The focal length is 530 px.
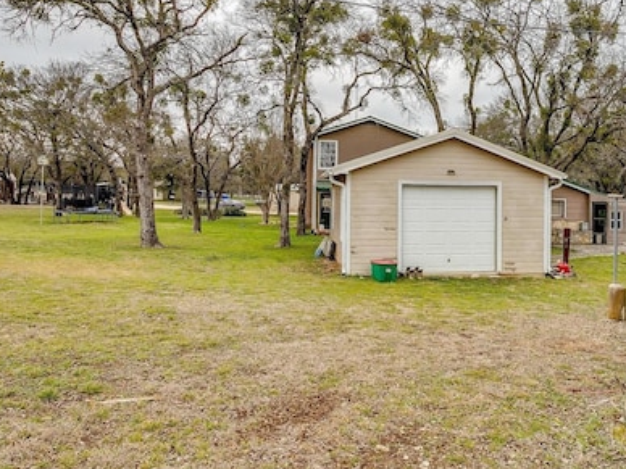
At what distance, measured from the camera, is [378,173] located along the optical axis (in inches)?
421

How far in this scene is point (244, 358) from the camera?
17.7 ft

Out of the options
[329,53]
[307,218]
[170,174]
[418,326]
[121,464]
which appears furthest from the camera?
[170,174]

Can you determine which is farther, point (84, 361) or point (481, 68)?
point (481, 68)

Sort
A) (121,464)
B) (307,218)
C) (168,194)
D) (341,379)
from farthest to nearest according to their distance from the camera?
(168,194) → (307,218) → (341,379) → (121,464)

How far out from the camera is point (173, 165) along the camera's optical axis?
32.2 metres

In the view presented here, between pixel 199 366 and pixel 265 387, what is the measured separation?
2.92 feet

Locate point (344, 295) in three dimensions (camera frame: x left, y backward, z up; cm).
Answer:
(-55, -883, -100)

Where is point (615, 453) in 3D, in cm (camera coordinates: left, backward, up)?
(-186, -311, -135)

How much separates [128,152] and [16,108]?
909 inches

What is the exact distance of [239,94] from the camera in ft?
70.7

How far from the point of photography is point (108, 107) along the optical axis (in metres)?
18.8

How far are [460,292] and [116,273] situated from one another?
6.75 m

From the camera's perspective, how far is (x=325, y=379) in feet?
15.4

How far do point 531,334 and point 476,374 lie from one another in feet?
5.98

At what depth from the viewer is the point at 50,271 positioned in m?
11.1

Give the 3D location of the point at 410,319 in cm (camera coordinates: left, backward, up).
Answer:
(-133, -704, -114)

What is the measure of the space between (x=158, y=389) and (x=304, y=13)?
14.2 meters

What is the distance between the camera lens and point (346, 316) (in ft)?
23.8

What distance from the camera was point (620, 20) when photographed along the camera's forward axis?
11.8 feet

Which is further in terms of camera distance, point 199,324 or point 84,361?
point 199,324

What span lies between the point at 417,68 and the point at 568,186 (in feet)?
23.3
